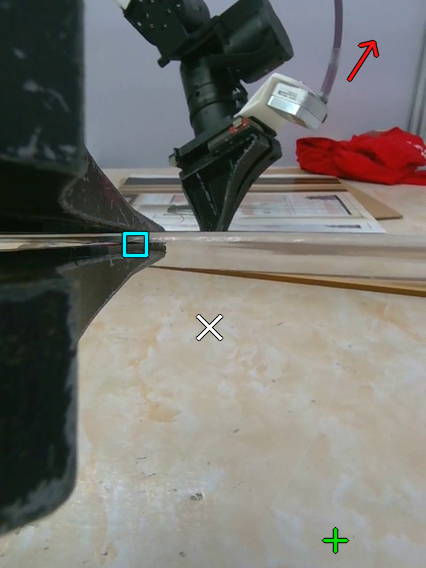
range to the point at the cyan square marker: 11.0 cm.
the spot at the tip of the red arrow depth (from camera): 74.1 cm.
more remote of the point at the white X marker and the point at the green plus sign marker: The point at the white X marker.
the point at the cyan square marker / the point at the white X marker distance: 21.3 cm.
